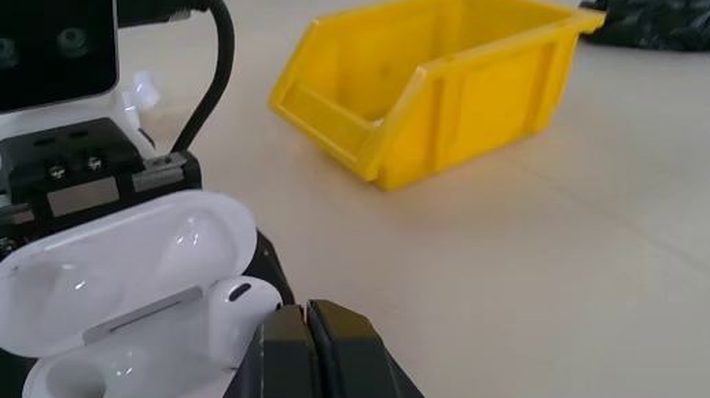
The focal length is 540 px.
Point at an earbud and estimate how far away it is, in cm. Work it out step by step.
Location: (245, 301)
Opposite edges: (209, 349), (257, 279)
Size in pixels = sqrt((257 - 209)^2 + (349 - 279)^2) = 85 px
True size: about 1.8 cm
Depth = focal length * true size / size in pixels = 540 * 1.8 / 85 = 11.4 cm
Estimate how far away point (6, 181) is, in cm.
14.9
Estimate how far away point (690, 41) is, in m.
0.44
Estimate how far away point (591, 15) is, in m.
0.33
